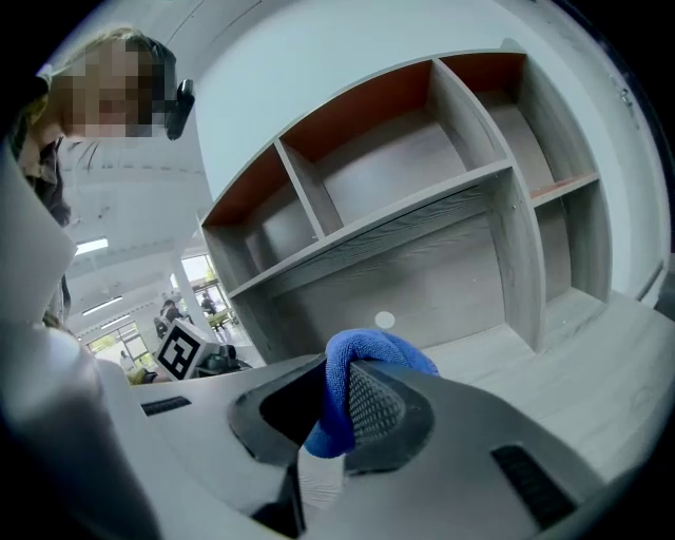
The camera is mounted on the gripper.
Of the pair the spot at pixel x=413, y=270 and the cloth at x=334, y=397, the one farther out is the spot at pixel x=413, y=270.
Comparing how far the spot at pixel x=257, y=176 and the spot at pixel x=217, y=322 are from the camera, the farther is the spot at pixel x=217, y=322.
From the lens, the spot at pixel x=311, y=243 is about 39.7 centimetres away.
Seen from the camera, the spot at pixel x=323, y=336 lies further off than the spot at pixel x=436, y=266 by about 15.1 centimetres.
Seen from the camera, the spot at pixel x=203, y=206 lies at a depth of 197.2 centimetres.
